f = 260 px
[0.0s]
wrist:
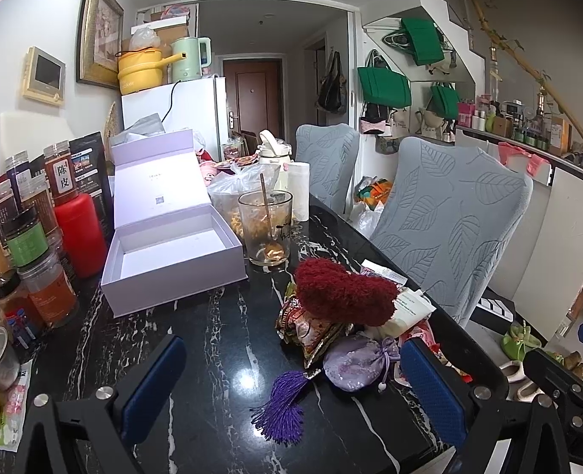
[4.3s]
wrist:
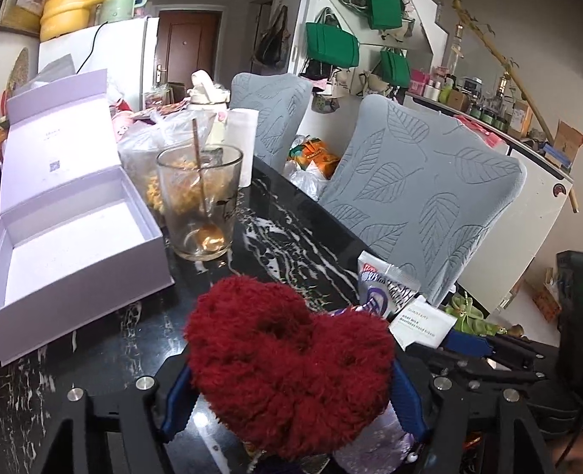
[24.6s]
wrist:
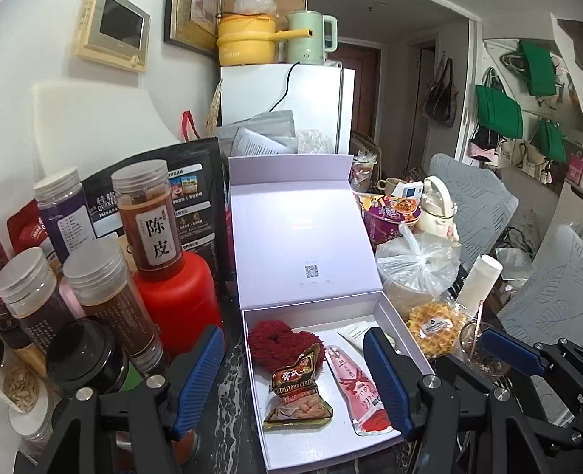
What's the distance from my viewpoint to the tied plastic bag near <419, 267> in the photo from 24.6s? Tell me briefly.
About 38.0 centimeters from the camera.

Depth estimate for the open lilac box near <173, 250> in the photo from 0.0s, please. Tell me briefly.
About 48.2 centimeters.

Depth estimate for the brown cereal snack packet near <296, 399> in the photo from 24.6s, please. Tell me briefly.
24.7 centimeters from the camera.

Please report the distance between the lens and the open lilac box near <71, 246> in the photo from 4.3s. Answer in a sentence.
The camera is 24.8 centimeters from the open lilac box near <71, 246> in the photo from 4.3s.

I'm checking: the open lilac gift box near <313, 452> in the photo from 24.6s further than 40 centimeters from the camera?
nope

